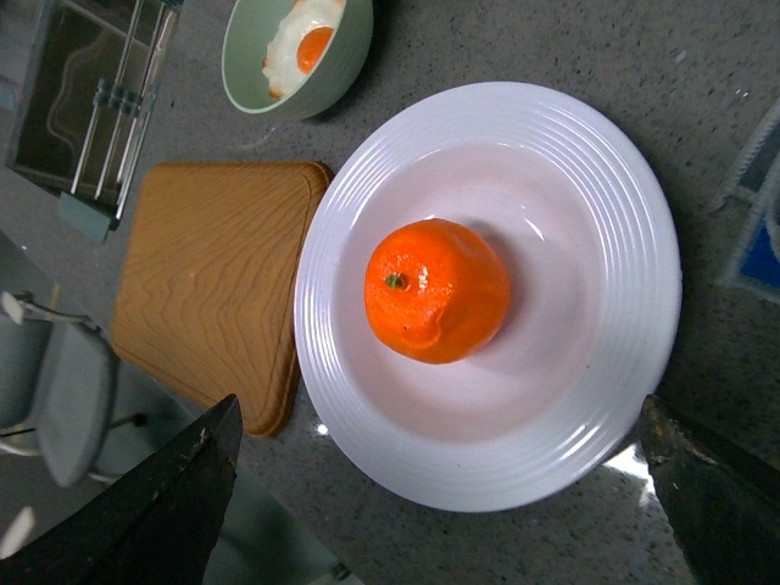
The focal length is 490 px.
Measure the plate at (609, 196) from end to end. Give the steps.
Real size ≈ 21.1 cm
Edges: (390, 491), (584, 104)
Size in pixels = √((584 - 390)² + (491 - 104)²) = 433 px
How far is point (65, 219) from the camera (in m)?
0.697
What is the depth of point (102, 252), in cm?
60.7
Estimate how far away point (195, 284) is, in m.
0.434
